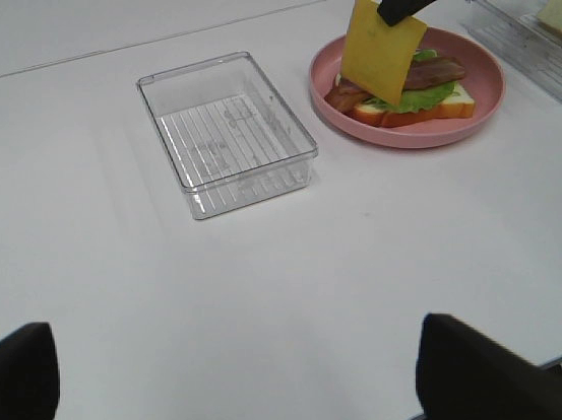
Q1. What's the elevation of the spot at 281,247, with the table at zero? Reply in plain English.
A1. Relative to the table, the height of the spot at 281,247 is 0.0 in.

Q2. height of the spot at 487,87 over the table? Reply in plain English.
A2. Relative to the table, the height of the spot at 487,87 is 0.8 in.

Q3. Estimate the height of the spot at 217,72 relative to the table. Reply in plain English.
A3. Measured up from the table, the spot at 217,72 is at 1.3 in.

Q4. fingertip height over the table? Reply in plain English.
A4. To bring its tips level with the table, the hand must descend 9.6 in.

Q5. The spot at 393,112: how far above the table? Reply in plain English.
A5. Relative to the table, the height of the spot at 393,112 is 1.0 in.

